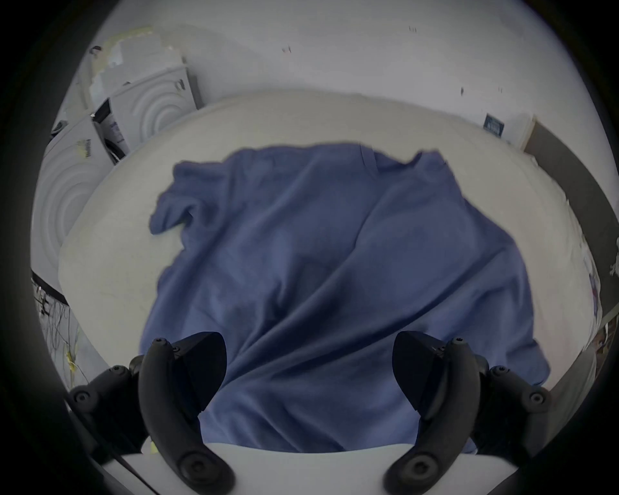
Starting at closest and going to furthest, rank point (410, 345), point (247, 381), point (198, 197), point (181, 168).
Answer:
point (410, 345)
point (247, 381)
point (198, 197)
point (181, 168)

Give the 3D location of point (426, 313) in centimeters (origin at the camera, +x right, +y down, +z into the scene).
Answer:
(10.1, 5.7, 13.2)

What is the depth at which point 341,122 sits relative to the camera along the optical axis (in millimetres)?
340

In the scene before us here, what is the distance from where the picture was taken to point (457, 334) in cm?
11.6

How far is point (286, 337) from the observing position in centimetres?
12.4

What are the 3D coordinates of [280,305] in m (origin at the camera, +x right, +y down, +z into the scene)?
(-0.023, 0.045, 0.138)

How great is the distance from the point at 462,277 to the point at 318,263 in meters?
0.149

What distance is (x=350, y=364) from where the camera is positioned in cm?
11.6

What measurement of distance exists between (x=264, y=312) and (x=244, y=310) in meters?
0.017

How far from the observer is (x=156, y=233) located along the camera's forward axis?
0.186 m

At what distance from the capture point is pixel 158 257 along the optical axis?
16.8 centimetres

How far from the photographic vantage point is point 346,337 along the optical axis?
12.5 cm

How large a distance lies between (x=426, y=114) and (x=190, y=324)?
2.893ft

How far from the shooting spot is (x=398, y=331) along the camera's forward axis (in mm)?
127

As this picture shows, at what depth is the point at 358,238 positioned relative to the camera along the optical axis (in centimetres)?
17.0

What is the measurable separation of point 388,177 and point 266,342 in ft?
0.783

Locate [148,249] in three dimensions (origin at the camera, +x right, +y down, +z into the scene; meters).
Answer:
(-0.208, 0.002, 0.175)

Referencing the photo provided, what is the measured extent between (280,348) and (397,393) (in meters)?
0.096

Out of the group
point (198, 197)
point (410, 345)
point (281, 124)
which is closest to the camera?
point (410, 345)

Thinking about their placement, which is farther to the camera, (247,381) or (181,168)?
(181,168)

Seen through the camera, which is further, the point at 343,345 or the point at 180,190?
the point at 180,190

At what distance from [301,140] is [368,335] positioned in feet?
1.017
